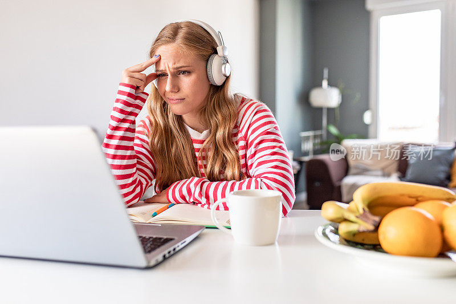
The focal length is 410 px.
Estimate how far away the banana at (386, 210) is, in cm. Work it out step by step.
Endpoints: (369, 207), (397, 208)
Physical size ≈ 4.0 cm
Apparent size = √((397 − 369)² + (208 − 207)²) = 28 px
Distance from the camera = focal length × physical size ÷ apparent size = 410 × 4.0 ÷ 28 = 58.6 cm
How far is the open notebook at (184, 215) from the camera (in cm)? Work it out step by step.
Endpoints: (127, 210), (228, 217)
Physical size ≈ 23.1 cm
Apparent size = √((228 − 127)² + (217 − 210)²) = 101 px
Distance from the camera = focal length × physical size ÷ apparent size = 410 × 23.1 ÷ 101 = 93.8 cm
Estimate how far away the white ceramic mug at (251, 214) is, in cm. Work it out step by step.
Endpoints: (210, 216), (282, 216)
Physical size ≈ 12.0 cm
Apparent size = 282 − 210 = 72 px
Distance from the camera = focal length × physical size ÷ apparent size = 410 × 12.0 ÷ 72 = 68.3 cm
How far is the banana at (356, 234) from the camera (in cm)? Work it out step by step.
Endpoints: (337, 228), (378, 239)
Physical size ≈ 5.9 cm
Apparent size = √((378 − 337)² + (239 − 228)²) = 42 px
Distance from the camera = focal length × physical size ÷ apparent size = 410 × 5.9 ÷ 42 = 57.6 cm
